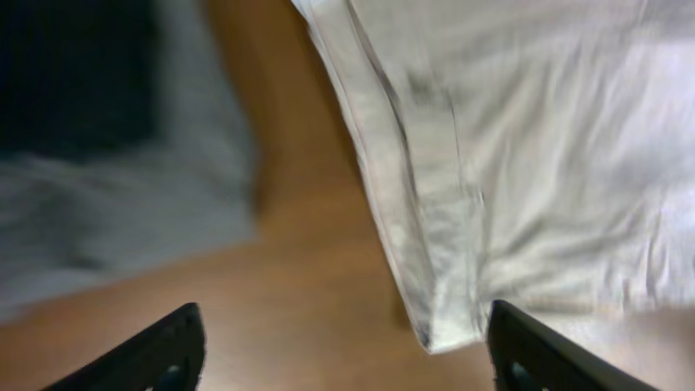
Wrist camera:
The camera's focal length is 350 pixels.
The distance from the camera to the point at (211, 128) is 25.4 cm.
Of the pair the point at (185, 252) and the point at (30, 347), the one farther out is the point at (30, 347).
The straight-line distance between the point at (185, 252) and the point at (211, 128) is 9.6 cm.
